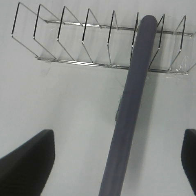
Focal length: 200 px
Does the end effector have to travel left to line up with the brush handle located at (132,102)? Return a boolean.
False
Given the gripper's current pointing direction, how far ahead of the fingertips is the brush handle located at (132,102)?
157 mm.
